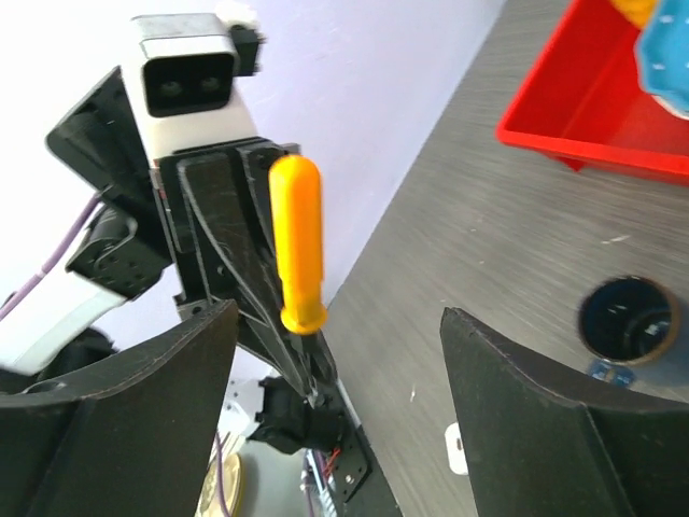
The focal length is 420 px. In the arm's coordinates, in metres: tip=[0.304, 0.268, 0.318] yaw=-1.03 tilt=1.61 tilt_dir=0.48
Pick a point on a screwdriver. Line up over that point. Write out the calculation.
Screwdriver: at (295, 175)
Going straight down, the gripper lands: right of the image
Gap right in the image: about 0.025 m, ignoring height (the point only appears left of the landing spot because of the viewpoint)
Gap up in the image: about 0.024 m
Image right, in the arm's axes = (cos(yaw), sin(yaw)) = (cos(-1.03), sin(-1.03)) = (0.515, -0.857)
Image up, in the arm's axes = (-sin(yaw), cos(yaw)) = (0.857, 0.515)
Move = gap right * image right + gap up * image up = 0.025 * (0.515, -0.857) + 0.024 * (0.857, 0.515) = (0.033, -0.009) m
Target = tip + move = (0.304, 0.268) + (0.033, -0.009) = (0.337, 0.259) m
Length of the move = sqrt(0.033^2 + (-0.009)^2) = 0.034 m
Lined up already (within 0.02 m)? 0.034 >= 0.02, so no
